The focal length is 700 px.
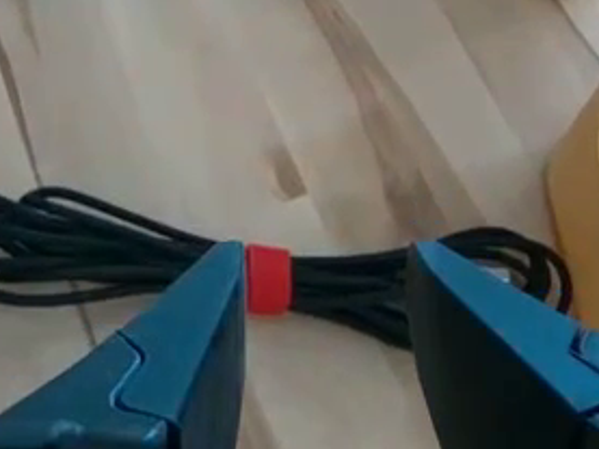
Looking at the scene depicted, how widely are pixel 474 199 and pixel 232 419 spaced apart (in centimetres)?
18.9

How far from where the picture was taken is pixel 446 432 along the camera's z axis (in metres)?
0.103

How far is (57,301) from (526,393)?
175 mm

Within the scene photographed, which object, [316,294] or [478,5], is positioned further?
[478,5]

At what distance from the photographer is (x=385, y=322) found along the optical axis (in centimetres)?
22.8

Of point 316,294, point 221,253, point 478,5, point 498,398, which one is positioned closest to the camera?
point 498,398

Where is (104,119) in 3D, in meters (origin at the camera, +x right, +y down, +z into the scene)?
(-0.069, -0.037, 0.247)

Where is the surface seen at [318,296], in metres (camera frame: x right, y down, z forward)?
(0.006, 0.022, 0.224)

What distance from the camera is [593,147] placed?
0.728 feet

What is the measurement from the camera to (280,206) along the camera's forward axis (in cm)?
24.8

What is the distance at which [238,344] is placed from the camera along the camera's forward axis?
0.091m

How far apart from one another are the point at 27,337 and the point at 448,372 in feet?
0.521

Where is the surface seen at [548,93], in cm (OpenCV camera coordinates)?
(10.1, -5.3, 28.6)

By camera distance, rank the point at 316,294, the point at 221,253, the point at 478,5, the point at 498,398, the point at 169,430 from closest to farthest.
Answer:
1. the point at 169,430
2. the point at 498,398
3. the point at 221,253
4. the point at 316,294
5. the point at 478,5

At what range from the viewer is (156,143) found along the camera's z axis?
0.811ft

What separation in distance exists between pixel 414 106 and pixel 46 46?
0.462ft

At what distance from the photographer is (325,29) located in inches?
10.90

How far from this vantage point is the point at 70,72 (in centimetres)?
25.0

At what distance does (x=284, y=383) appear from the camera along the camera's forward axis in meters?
0.228

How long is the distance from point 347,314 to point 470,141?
90mm

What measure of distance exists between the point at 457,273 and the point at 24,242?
0.507ft

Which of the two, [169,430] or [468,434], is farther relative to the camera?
[468,434]

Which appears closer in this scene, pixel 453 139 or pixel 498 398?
pixel 498 398
